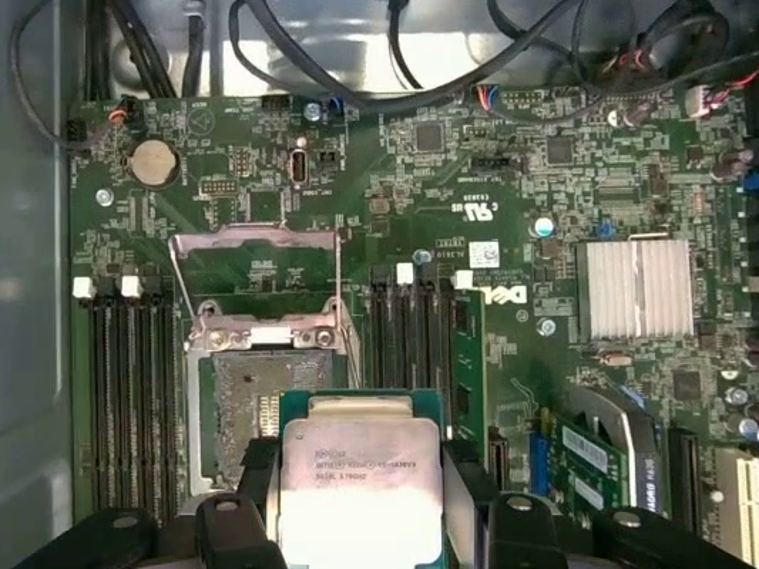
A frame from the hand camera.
<question>What's the minimum gripper opening that fits around the silver heatsink, in centimeters? Return JSON.</question>
<answer>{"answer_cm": 4.6}</answer>
